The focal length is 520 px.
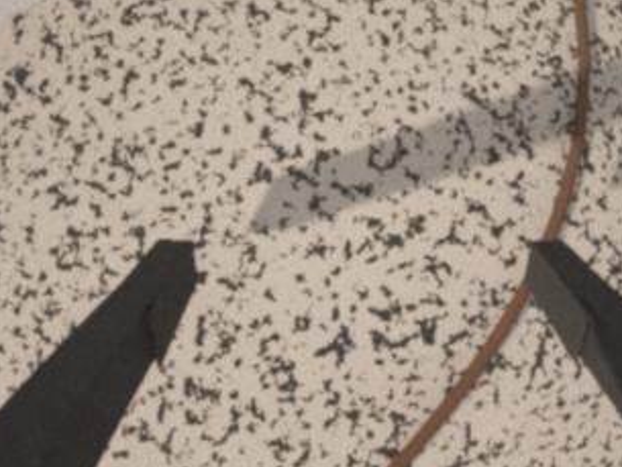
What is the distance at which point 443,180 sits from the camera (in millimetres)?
181

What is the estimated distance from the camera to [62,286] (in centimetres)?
16.3

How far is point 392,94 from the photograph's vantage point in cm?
18.0

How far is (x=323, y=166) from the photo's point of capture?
6.92 inches

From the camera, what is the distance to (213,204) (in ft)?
0.559

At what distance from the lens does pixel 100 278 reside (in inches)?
6.48
